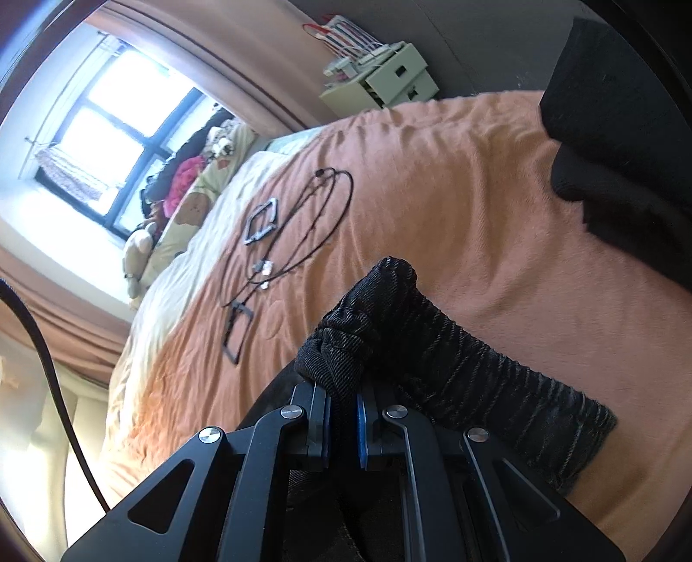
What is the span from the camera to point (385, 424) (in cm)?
7.1

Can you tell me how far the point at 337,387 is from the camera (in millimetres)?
89

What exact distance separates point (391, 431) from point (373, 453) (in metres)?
0.011

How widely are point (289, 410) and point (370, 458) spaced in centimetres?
2.8

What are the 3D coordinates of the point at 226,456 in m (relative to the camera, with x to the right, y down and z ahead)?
(-0.031, 0.045, 0.059)

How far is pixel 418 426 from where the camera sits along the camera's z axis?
0.067 metres

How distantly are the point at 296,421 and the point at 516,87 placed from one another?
4.309 ft

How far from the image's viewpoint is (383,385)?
0.092 meters

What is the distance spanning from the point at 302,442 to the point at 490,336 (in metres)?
0.182

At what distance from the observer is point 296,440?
0.067 m

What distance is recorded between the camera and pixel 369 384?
91mm

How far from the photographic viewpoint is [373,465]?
0.202ft

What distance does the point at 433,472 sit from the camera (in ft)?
0.164

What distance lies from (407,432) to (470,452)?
0.019 m

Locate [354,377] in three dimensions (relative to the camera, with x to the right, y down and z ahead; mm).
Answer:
(4, 31, 91)

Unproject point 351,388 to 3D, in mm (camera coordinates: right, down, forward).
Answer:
(3, 34, 89)

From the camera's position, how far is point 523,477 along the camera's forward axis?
43 mm
